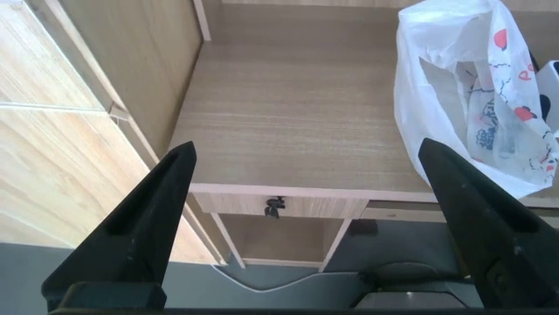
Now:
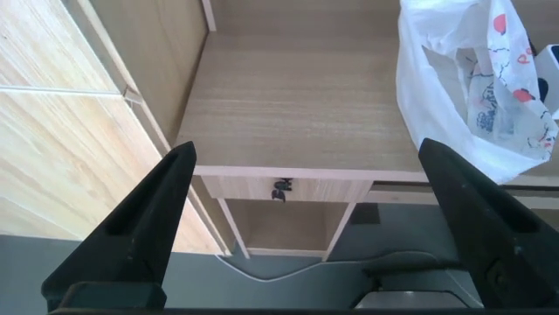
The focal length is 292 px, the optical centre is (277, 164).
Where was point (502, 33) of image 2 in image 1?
[503, 49]
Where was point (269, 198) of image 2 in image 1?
[262, 214]
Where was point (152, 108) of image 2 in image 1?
[140, 123]
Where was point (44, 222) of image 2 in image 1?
[35, 231]
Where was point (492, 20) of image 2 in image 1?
[492, 35]
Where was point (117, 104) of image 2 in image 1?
[102, 121]
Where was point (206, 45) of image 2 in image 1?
[200, 55]
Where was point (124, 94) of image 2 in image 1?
[109, 111]
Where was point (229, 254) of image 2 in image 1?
[224, 263]
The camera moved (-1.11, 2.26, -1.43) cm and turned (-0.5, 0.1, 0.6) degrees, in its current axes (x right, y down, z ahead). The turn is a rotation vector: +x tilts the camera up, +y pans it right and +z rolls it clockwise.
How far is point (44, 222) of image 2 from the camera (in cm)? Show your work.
Match in image 1: (35, 231)
Lens distortion: small
Corrected for the turn = (35, 231) rotated by (0.5, -0.1, -0.6) degrees = (35, 231)
Shift in x = 35 - 44 = -9 px, too small to triangulate
Depth ≈ 85.7 cm
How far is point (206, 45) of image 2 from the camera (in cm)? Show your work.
Match in image 1: (200, 55)
Lens distortion: small
Corrected for the turn = (200, 55) rotated by (0.5, -0.1, -0.6) degrees = (198, 53)
Shift in x = 198 - 206 = -8 px, too small to triangulate
Depth ≈ 57.7 cm
